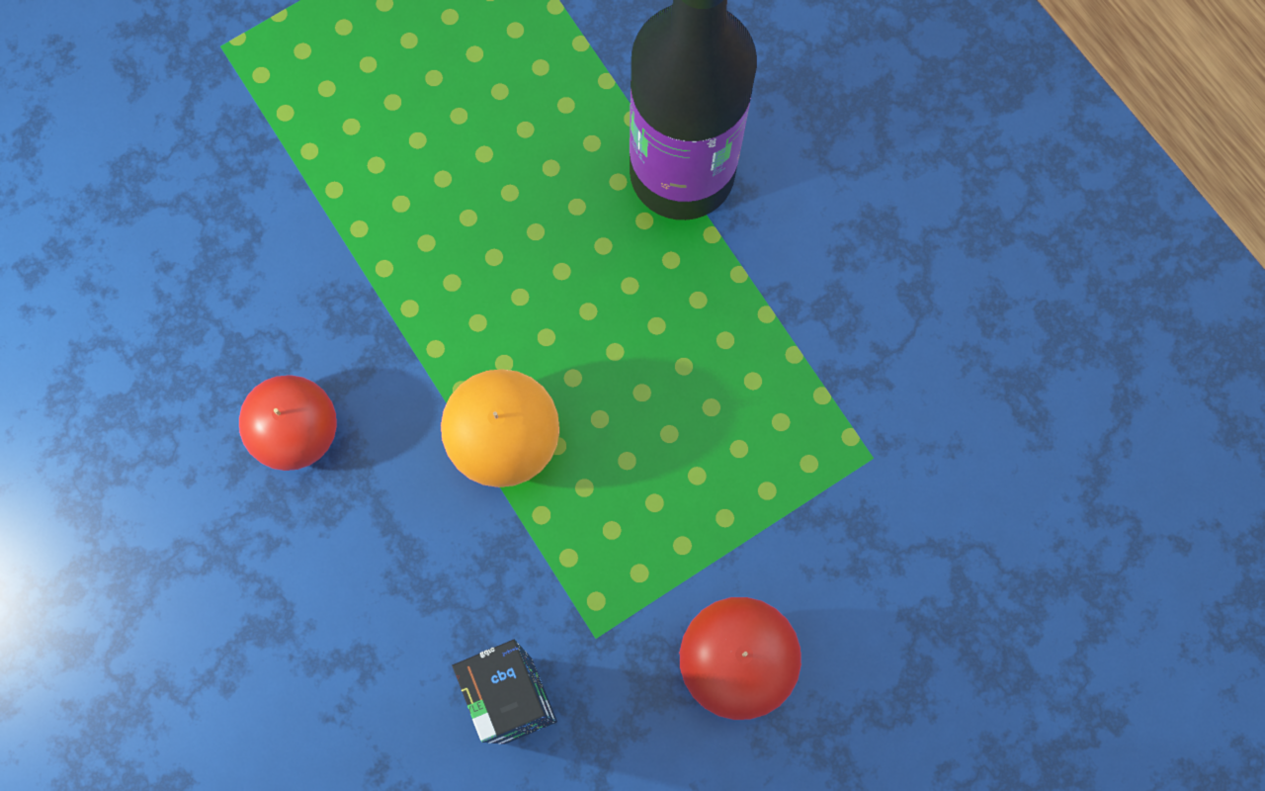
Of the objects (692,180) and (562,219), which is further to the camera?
(562,219)

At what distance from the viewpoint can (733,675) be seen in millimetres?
1001

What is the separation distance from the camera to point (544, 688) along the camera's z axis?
1.063 m

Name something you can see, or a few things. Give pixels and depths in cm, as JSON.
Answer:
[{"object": "box", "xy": [504, 693], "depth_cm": 88.5}]

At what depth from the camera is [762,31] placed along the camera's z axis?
1172 mm

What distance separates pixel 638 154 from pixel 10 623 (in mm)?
523

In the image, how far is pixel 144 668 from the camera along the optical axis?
1069 mm

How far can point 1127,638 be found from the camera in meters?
1.078

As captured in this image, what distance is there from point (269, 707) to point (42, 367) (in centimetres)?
28.6

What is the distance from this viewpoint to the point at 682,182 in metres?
1.064

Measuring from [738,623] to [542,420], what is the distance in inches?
7.15

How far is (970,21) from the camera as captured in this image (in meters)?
1.175

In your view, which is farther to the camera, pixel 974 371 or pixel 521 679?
pixel 974 371

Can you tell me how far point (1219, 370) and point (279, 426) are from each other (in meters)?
0.644

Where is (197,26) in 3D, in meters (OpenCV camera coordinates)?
(-0.317, -0.269, 1.169)

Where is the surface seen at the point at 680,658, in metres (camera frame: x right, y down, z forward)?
(0.031, 0.169, 1.032)

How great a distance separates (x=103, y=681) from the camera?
42.00 inches
